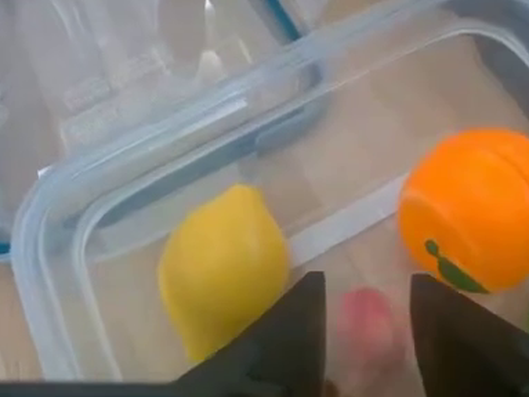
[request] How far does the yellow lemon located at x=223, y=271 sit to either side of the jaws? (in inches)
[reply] That's 1.7 inches left.
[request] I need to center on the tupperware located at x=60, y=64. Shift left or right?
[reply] Easy: left.
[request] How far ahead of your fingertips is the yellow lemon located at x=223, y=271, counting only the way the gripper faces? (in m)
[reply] Still 0.031 meters.
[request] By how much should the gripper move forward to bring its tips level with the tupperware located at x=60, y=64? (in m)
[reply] That'd be 0.133 meters.
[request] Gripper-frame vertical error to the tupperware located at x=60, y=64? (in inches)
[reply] You'd move 2.2 inches up.
